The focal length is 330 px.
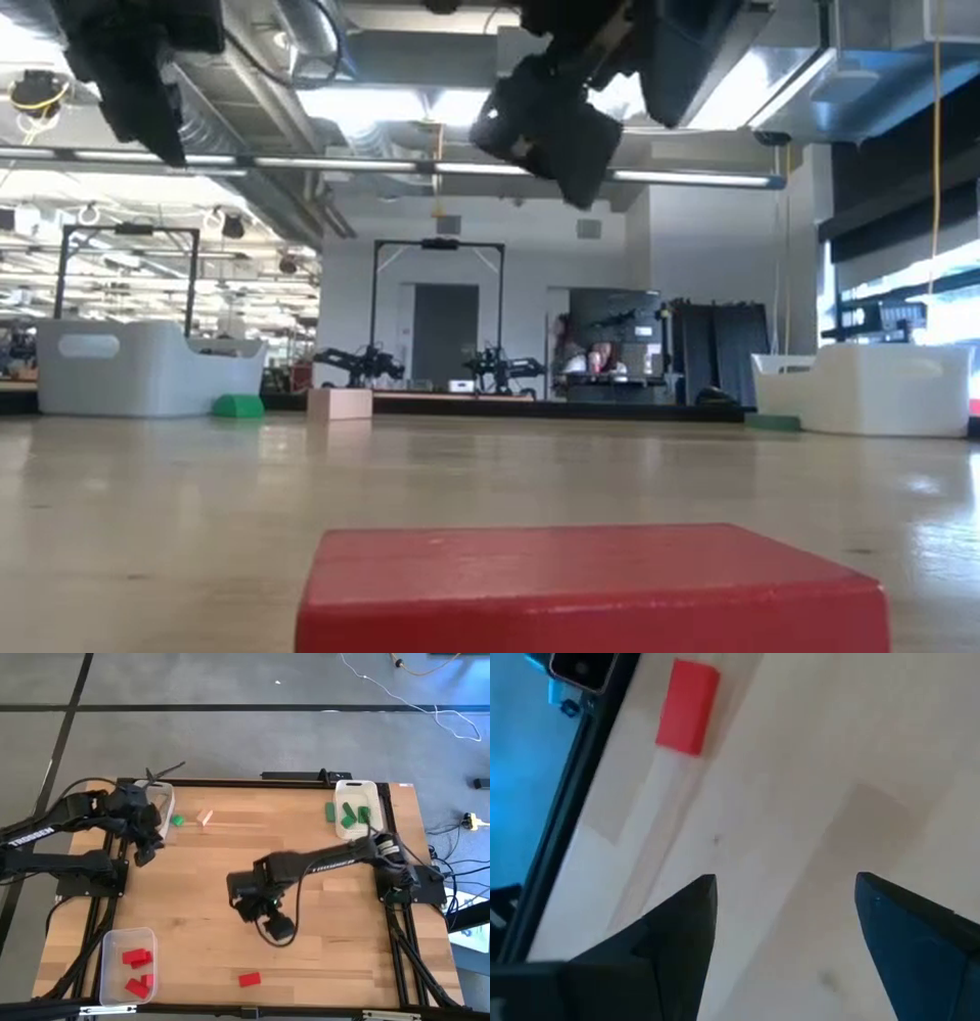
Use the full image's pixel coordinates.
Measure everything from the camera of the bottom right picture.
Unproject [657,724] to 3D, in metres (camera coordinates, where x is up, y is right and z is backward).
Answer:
(0.089, -0.061, -0.268)

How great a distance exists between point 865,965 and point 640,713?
0.836 feet

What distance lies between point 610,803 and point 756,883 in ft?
0.487

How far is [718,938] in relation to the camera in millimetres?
259

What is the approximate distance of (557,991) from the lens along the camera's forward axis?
3.7 centimetres

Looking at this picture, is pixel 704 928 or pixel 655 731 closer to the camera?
pixel 704 928

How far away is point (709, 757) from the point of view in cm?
25.0

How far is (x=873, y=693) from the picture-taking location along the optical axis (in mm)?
198

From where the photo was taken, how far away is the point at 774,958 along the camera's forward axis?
241mm

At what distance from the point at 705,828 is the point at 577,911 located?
0.162 m

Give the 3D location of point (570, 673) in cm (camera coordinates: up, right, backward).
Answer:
(11.9, -12.0, -24.7)

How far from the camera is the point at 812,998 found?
0.759ft

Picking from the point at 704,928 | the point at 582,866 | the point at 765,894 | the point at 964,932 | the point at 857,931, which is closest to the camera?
the point at 964,932

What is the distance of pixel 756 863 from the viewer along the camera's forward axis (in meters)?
0.240

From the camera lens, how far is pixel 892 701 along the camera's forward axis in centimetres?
19.3

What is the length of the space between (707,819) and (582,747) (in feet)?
0.439

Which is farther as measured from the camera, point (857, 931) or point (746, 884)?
point (746, 884)
